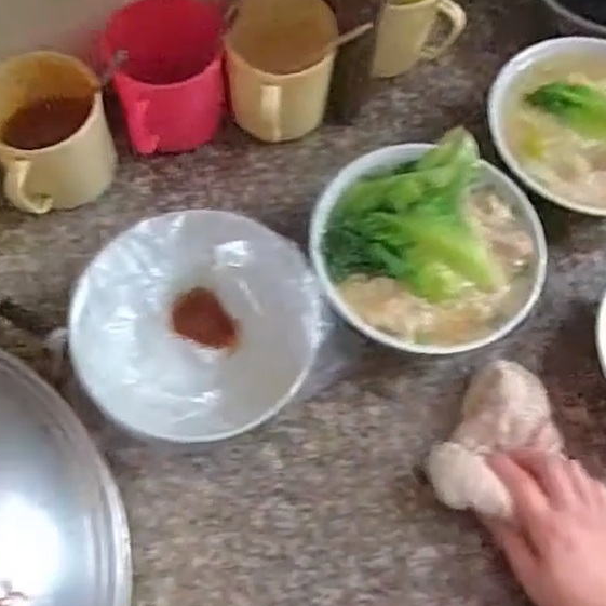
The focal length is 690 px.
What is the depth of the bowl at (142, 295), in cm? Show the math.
Endpoints: (67, 322), (323, 322)
Physical size ≈ 20.1 cm
Size in pixels = 323 - 67 = 256 px
Distance from the camera = focal length * physical size / size in pixels = 690 * 20.1 / 256 = 54.2 cm
